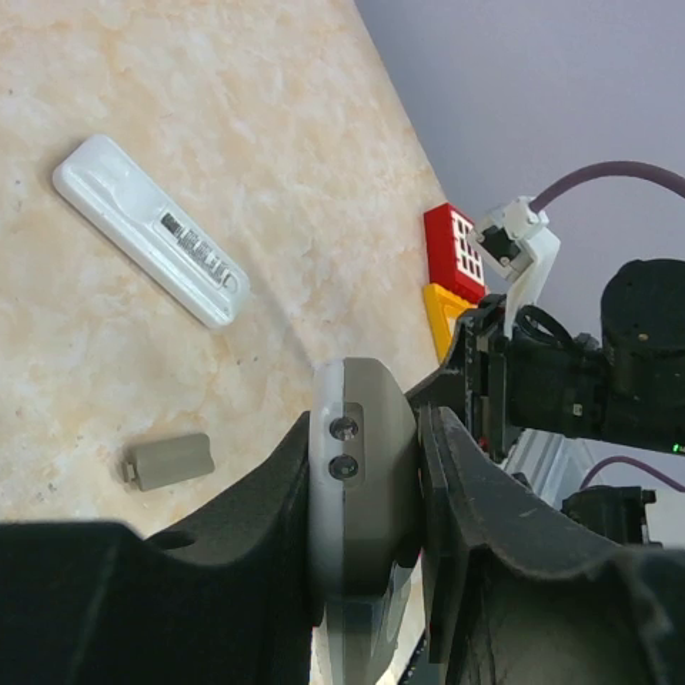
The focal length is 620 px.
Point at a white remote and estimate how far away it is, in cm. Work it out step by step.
Position in the image: (106, 186)
Edge pixels: (72, 152), (235, 315)
Size in pixels = √((235 − 72)² + (315 − 152)²) = 231 px
Real size ≈ 13.0 cm
Depth = focal length × real size ÷ size in pixels = 620 × 13.0 ÷ 231 = 34.9 cm
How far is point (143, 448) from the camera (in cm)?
33.9
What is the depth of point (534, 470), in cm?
71.9
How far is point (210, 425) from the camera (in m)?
0.382
